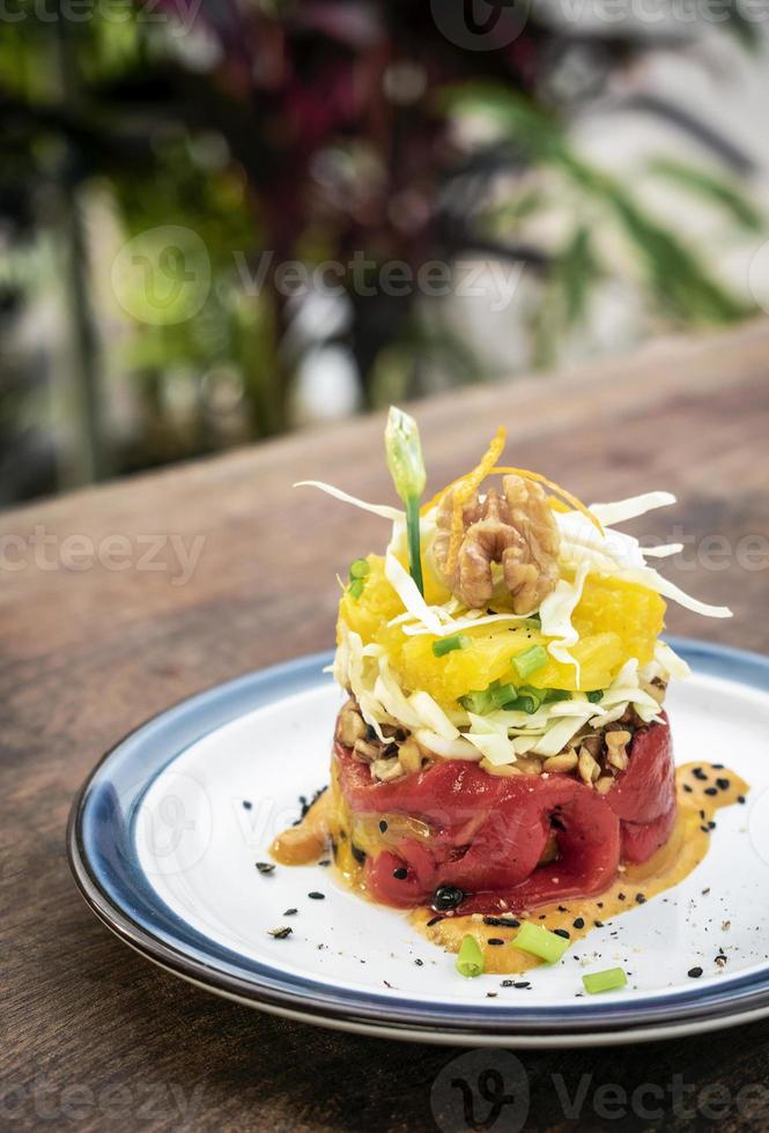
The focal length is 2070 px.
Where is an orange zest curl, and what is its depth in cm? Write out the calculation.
Pixel: (477, 481)
Edges: (423, 504), (576, 497)
Size in the image = sqrt((576 - 423)^2 + (504 - 497)^2) = 153 px
Physical size ≈ 3.1 cm
Depth = focal length * physical size / size in the image = 2070 * 3.1 / 153 = 41.9 cm
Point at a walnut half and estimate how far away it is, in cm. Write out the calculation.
Pixel: (503, 543)
Edges: (452, 592), (546, 501)
Size in the image = sqrt((546 - 452)^2 + (592 - 501)^2) = 131 px
Physical size ≈ 2.6 cm
Depth = focal length * physical size / size in the image = 2070 * 2.6 / 131 = 41.1 cm
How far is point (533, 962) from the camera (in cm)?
38.7
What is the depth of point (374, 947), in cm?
39.7
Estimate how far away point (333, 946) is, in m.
0.40
